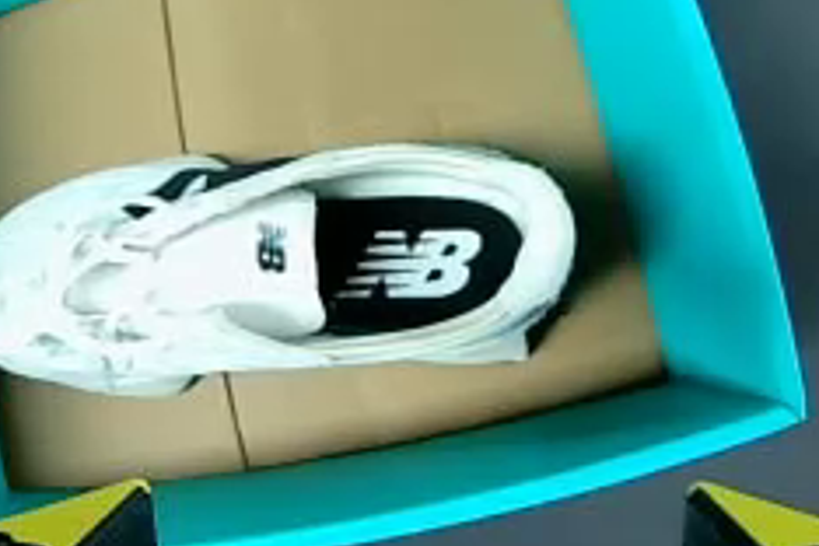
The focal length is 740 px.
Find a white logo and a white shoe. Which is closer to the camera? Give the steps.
White logo: pixel (425, 267), depth ≈ 30.6 cm
White shoe: pixel (138, 278), depth ≈ 27.1 cm
Comparison: 27.1 < 30.6
Closer: white shoe
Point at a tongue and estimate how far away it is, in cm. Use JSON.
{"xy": [246, 267], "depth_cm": 26.3}
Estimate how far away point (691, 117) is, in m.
0.244
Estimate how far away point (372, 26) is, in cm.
37.0
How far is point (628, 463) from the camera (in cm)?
20.9
